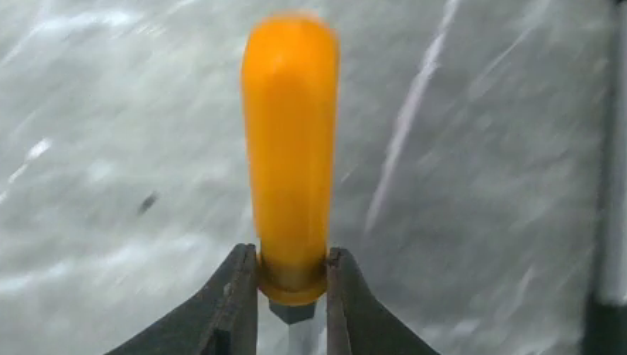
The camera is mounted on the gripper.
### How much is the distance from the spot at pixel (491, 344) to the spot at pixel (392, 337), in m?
0.120 meters

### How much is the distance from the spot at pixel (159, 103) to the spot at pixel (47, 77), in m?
0.033 meters

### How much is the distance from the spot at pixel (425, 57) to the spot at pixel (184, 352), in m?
0.124 meters

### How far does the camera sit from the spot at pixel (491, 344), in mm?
196 millimeters

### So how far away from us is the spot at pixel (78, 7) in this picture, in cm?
17.6 centimeters

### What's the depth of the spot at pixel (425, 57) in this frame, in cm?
18.0 centimeters

